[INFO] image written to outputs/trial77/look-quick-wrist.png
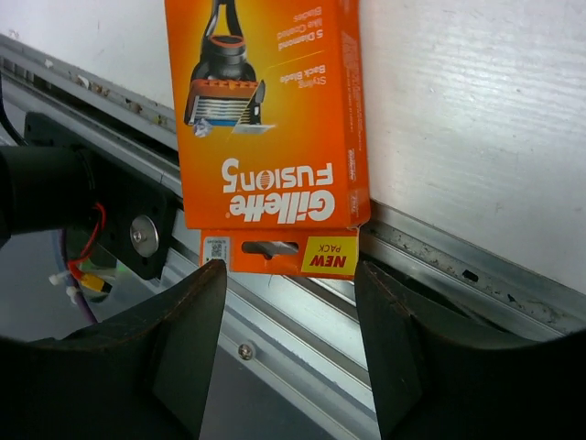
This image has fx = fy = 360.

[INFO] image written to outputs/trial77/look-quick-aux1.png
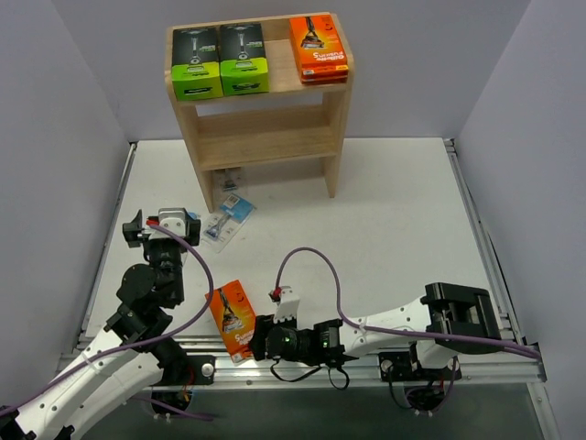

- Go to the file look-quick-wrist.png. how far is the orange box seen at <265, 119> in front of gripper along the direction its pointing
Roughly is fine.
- About 61 mm, forward only.
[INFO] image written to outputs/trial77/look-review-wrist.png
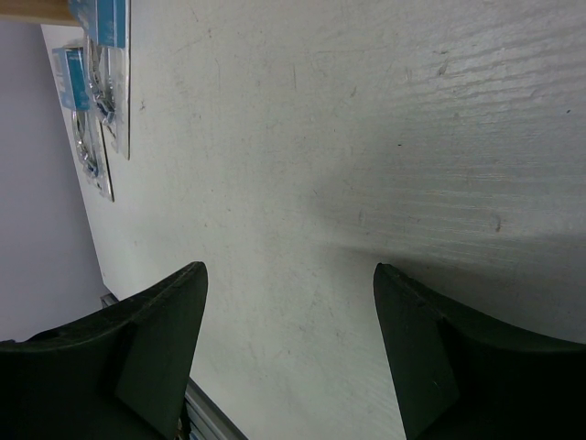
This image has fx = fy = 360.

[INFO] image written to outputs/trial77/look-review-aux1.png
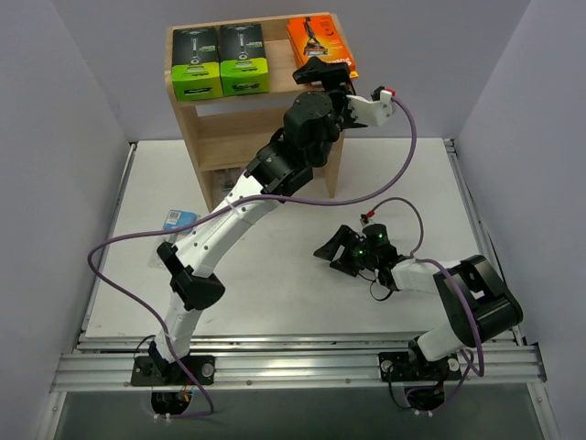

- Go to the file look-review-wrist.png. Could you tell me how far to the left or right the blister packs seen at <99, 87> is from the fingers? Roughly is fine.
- It's 195 mm left.
